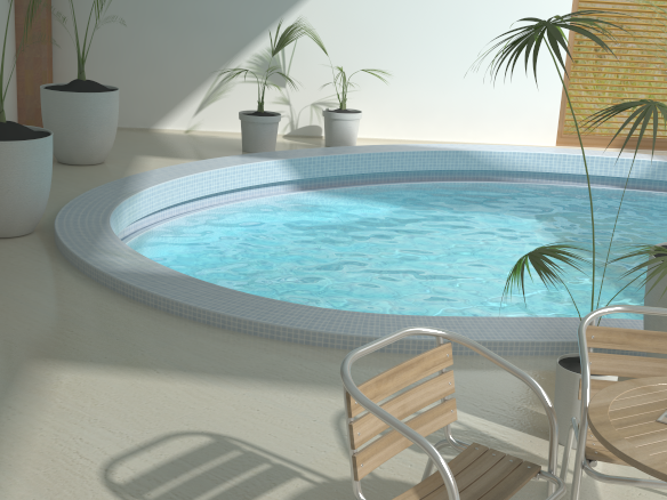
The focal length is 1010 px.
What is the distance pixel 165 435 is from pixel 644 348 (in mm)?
1831

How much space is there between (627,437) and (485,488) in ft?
1.93

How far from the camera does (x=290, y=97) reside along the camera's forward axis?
10776mm

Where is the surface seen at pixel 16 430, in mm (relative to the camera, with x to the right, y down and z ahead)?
(-1215, 695, 3913)

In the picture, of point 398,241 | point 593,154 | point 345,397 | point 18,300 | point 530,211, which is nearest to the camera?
point 345,397

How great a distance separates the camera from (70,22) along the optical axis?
10.4 metres

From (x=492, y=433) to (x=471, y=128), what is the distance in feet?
23.9

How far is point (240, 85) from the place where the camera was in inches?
421

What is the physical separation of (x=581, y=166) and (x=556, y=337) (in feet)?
18.8

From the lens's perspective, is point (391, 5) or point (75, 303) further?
point (391, 5)

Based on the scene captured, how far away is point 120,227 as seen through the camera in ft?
23.8

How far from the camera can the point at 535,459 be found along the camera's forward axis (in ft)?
12.8

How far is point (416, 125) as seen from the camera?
10974mm

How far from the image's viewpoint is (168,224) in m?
8.06

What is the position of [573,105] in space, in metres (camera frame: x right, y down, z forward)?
(4.52, -2.71, 18.94)

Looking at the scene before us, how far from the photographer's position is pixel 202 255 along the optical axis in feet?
23.9

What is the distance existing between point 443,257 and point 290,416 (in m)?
3.61

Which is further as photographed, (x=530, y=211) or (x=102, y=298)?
(x=530, y=211)

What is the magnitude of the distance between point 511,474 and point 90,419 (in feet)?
5.95

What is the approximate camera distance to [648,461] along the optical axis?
2.35 meters

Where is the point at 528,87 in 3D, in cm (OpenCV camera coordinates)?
(212, -177, 1097)

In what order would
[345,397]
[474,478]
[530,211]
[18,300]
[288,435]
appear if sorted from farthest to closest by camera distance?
[530,211] → [18,300] → [288,435] → [474,478] → [345,397]

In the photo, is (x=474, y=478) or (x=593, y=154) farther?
(x=593, y=154)
